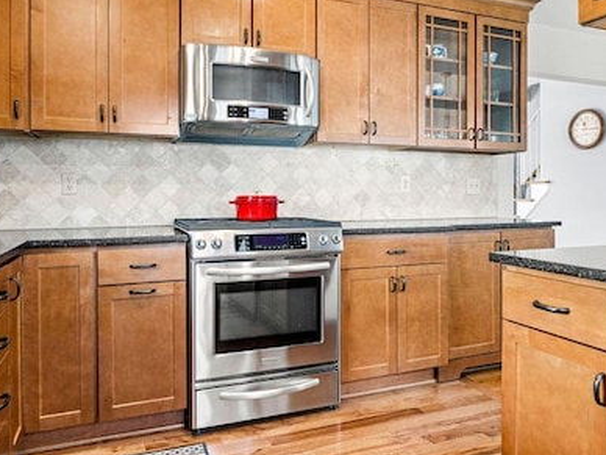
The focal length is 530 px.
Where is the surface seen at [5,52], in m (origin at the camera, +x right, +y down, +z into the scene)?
(-1.38, -0.82, 2.41)

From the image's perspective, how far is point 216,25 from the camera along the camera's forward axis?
275 cm

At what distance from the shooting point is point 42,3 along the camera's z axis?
245 cm

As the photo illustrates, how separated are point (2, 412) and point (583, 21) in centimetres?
239

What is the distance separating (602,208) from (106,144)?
4632 mm

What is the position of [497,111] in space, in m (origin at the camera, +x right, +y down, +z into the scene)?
(1.34, -0.80, 3.57)

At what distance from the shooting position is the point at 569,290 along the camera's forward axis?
1526 mm

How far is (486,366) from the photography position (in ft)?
11.2

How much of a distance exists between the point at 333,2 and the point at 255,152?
0.99 meters

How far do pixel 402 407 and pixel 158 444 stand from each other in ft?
4.08

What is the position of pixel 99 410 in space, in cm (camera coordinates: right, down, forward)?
(-90, 80, 236)

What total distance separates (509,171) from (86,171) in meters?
3.03

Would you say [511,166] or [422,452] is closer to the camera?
[422,452]

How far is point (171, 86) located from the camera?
2680mm

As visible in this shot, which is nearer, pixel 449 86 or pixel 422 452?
pixel 422 452

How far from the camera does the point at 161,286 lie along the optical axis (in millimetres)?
2415

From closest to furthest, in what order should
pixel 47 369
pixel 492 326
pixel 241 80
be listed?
pixel 47 369 < pixel 241 80 < pixel 492 326

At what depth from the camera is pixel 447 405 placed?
2835 mm

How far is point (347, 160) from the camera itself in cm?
348

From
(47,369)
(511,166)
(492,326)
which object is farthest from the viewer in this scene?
(511,166)

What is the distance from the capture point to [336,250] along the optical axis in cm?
269

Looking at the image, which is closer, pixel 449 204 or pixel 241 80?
pixel 241 80

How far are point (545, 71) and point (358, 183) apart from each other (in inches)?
73.9
